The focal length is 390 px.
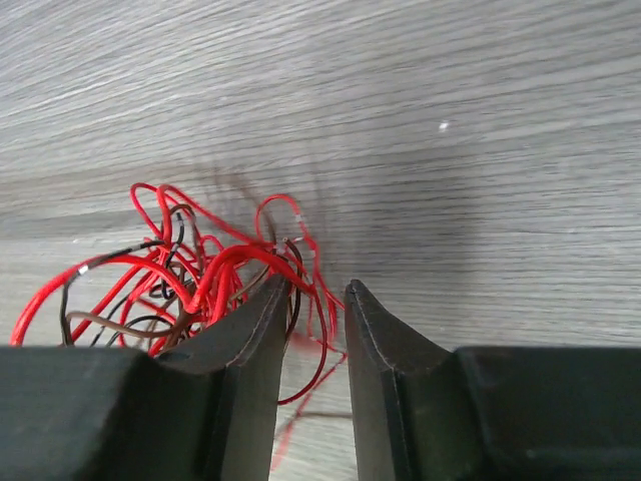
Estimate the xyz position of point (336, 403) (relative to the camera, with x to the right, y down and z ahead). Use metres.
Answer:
(0.006, 0.073, 0.174)

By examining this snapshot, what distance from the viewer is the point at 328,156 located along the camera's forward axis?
151 millimetres

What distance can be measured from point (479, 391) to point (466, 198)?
10.8 cm

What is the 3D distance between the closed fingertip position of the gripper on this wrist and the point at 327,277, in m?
0.014

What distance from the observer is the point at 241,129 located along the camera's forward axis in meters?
0.165

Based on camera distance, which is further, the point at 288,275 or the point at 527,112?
the point at 288,275

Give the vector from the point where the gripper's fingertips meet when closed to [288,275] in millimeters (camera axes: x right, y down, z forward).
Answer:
(-10, -4, 6)

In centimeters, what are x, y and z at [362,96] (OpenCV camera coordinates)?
(1.4, -5.1, 14.0)

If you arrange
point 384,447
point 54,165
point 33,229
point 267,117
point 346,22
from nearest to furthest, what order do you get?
point 384,447 → point 346,22 → point 267,117 → point 54,165 → point 33,229

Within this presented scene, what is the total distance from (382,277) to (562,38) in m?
0.094

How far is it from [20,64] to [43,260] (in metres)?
0.118

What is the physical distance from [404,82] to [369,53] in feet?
0.054

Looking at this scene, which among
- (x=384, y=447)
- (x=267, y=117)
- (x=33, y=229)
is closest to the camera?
(x=384, y=447)

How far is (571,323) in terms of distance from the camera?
0.414ft

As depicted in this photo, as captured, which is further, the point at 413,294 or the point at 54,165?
the point at 54,165

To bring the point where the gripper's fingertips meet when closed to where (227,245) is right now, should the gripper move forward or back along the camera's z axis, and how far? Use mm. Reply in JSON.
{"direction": "forward", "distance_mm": 33}

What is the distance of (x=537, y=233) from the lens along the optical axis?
12.5cm

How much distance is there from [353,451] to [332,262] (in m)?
0.089

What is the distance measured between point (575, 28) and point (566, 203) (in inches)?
1.96

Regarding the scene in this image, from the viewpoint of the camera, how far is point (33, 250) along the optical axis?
25.7 centimetres

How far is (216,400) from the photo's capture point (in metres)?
0.052

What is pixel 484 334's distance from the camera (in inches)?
5.48

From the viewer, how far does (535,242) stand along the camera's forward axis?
0.412ft

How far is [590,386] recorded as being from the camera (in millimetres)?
33

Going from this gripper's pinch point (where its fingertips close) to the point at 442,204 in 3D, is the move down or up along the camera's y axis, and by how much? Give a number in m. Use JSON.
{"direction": "up", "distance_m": 0.030}

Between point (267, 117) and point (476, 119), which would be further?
point (267, 117)

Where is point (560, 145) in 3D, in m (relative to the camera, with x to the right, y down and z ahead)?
(0.072, -0.028, 0.117)
